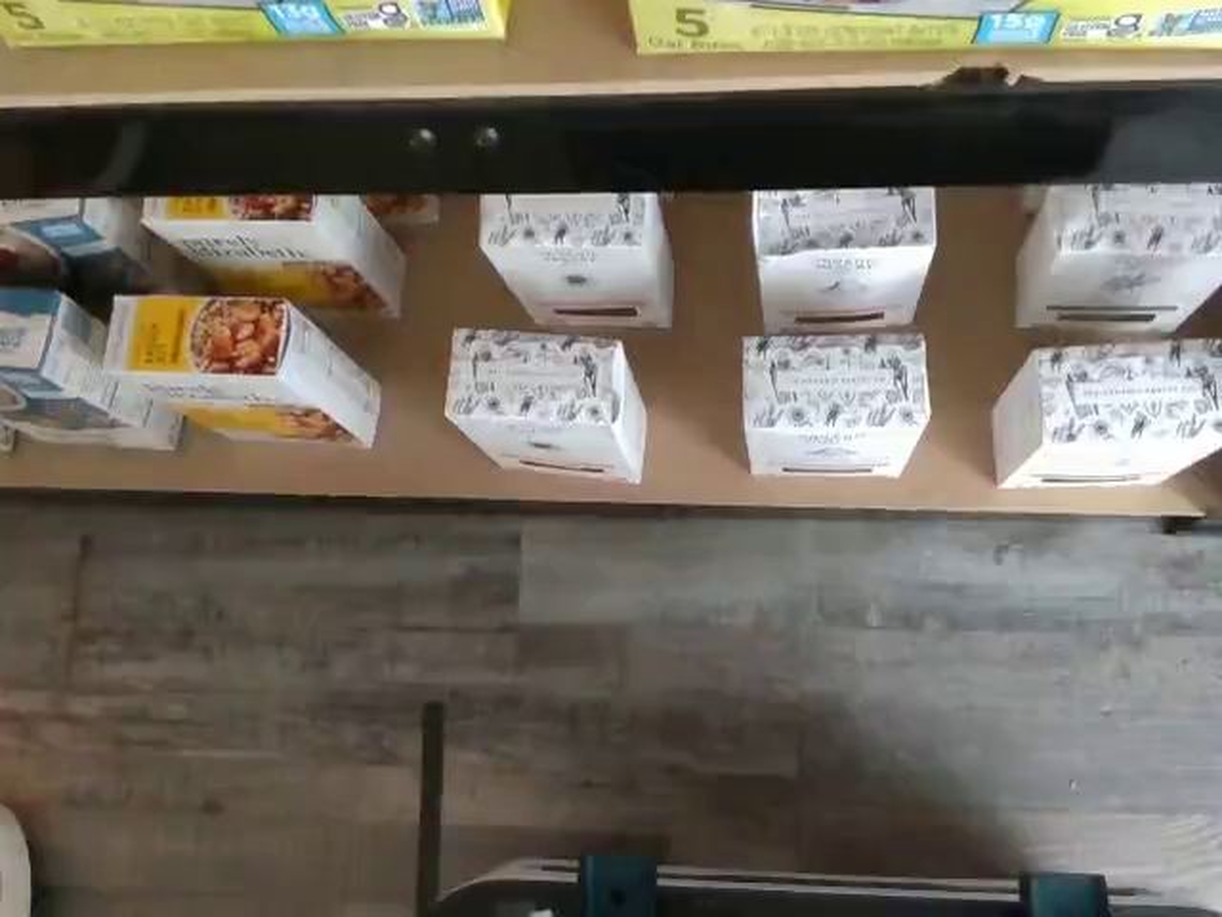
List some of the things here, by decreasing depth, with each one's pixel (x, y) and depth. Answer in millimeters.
1. white yellow food box: [396, 213]; 1041 mm
2. yellow oat bar box: [321, 253]; 884 mm
3. white yellow food box: [104, 245]; 878 mm
4. white yellow food box: [54, 384]; 861 mm
5. white yellow food box: [598, 258]; 857 mm
6. white yellow food box: [829, 258]; 819 mm
7. yellow oat bar box: [237, 367]; 817 mm
8. white yellow food box: [548, 404]; 798 mm
9. white yellow food box: [1102, 256]; 787 mm
10. white yellow food box: [814, 404]; 776 mm
11. white yellow food box: [1133, 411]; 744 mm

